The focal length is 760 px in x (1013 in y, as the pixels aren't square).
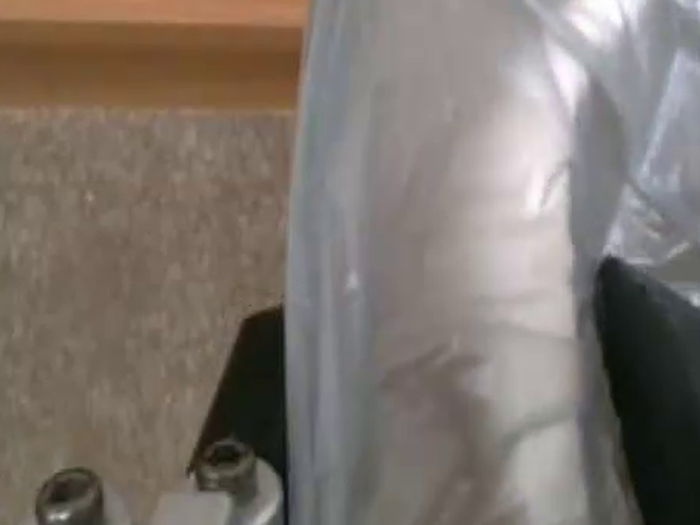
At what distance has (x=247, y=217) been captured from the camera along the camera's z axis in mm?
398

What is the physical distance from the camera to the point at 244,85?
0.399 meters

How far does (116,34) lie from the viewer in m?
0.363

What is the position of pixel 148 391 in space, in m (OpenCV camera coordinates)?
(-0.093, 0.046, 0.365)

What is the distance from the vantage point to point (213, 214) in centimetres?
39.7

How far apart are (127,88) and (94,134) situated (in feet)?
0.087

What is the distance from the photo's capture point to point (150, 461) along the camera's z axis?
0.353 m

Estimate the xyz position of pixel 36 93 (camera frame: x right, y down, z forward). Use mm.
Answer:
(-156, -64, 399)

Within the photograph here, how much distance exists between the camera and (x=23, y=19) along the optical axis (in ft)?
1.167

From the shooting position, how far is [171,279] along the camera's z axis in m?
0.384

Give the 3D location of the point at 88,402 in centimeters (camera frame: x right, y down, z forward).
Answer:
(-12.0, 4.9, 36.2)

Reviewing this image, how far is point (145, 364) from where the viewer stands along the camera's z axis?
370 mm

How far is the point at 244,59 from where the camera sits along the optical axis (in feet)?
1.261
